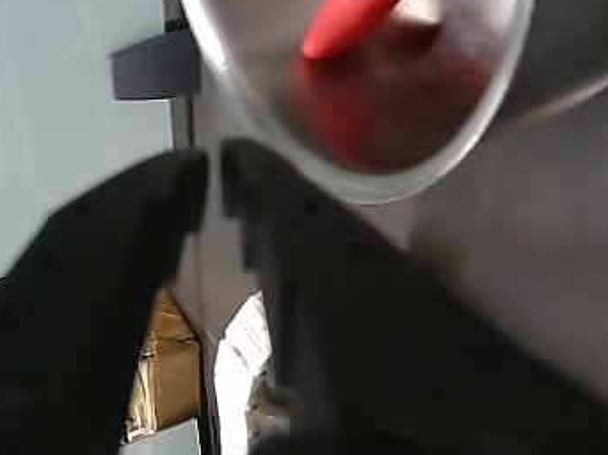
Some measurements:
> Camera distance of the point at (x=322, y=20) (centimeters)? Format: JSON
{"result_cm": 32.1}
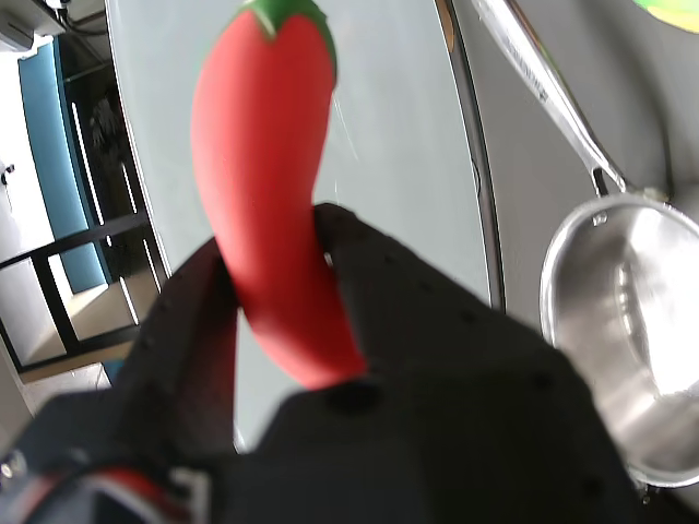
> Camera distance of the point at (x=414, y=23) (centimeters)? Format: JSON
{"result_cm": 47.4}
